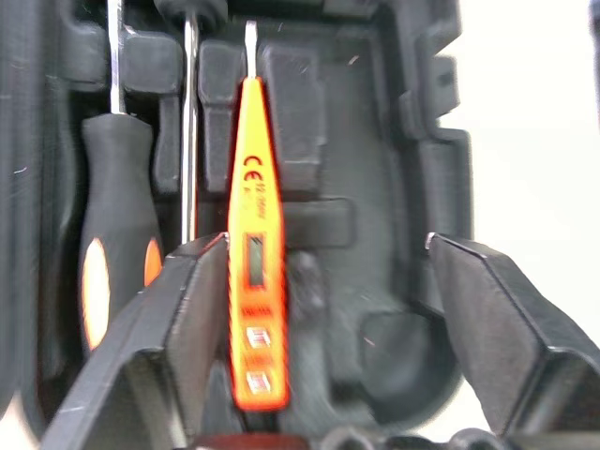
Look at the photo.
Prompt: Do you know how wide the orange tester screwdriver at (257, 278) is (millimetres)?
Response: Around 17 millimetres.

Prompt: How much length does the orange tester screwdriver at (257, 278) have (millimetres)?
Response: Around 136 millimetres.

